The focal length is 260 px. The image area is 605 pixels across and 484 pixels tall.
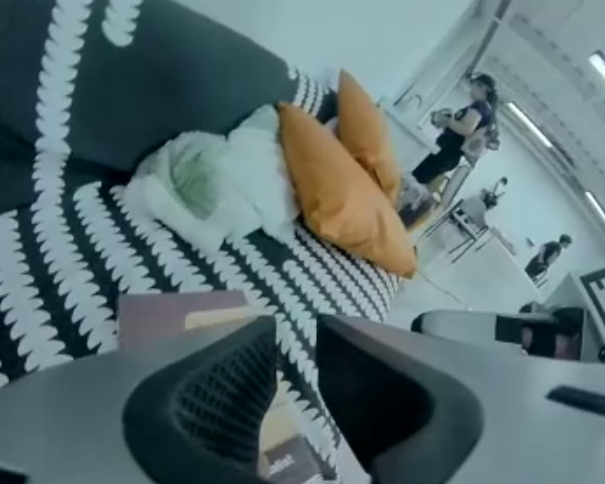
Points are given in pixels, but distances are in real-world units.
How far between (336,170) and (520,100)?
574.3 centimetres

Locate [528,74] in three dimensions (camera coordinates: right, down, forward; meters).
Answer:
(3.888, -2.609, 3.091)

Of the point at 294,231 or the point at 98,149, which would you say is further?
the point at 294,231

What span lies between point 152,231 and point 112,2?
0.33 meters

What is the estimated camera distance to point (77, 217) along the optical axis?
0.31 meters

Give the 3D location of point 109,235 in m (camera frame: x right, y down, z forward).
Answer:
(-0.272, 0.000, 0.327)

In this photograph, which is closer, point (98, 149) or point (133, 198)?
point (98, 149)

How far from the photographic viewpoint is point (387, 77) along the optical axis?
1.34m

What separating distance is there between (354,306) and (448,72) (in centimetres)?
395.3

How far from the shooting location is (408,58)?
1.31 metres

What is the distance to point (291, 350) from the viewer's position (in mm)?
401

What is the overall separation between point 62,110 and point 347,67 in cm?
99.0

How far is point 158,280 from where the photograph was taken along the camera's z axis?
33.5 cm

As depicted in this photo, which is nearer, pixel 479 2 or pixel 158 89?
pixel 158 89

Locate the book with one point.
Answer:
(182, 315)

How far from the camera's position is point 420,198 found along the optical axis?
1.28 metres

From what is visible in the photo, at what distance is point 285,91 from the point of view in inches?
24.50

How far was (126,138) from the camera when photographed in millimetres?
343
